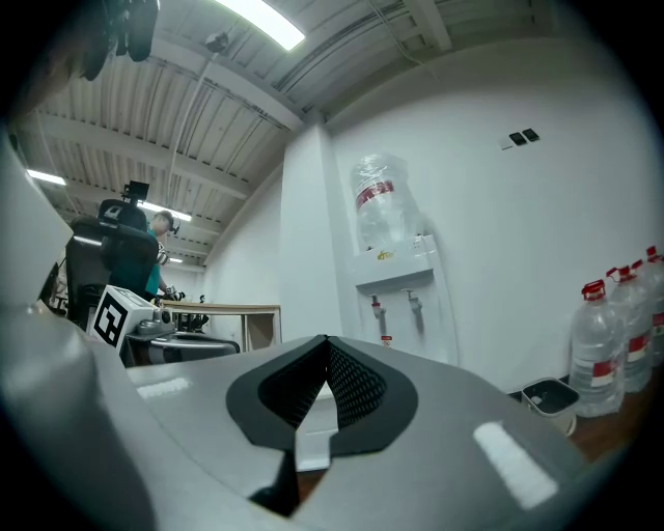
Prompt: What is the depth value of point (468, 202) in mm?
Response: approx. 648 millimetres

Prompt: Let me know whether point (286, 337) is farther from the camera than 2000 millimetres. Reply YES or NO.
Response: NO

Prompt: is the dispenser further away than 200 millimetres from cam
Reply YES or NO.
Response: YES

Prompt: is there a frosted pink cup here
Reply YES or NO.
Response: NO

